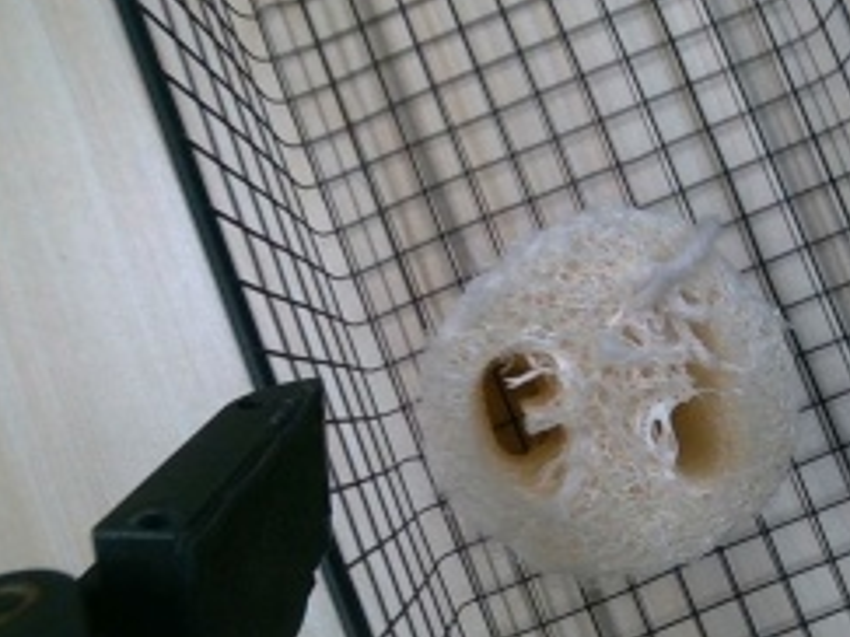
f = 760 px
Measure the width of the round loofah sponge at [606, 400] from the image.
It measures about 5.9cm.
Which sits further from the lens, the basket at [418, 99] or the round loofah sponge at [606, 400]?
That would be the basket.
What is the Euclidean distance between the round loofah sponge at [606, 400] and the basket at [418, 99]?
approx 12.4cm
